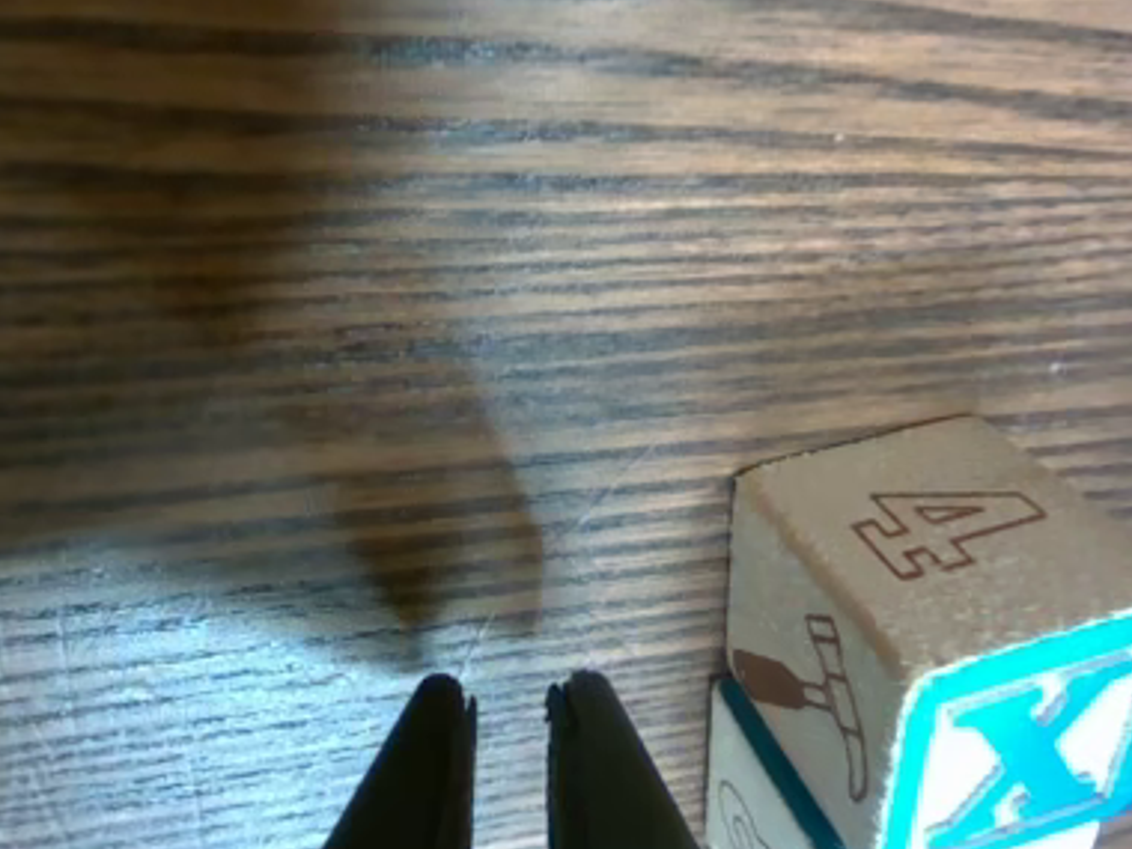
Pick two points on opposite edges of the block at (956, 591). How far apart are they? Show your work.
Physical size ≈ 4.1 cm
Edges: (903, 431), (1039, 838)
Size in pixels = √((1039 − 903)² + (838 − 431)²) = 429 px
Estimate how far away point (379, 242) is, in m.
0.08
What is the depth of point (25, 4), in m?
0.06
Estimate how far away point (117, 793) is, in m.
0.10
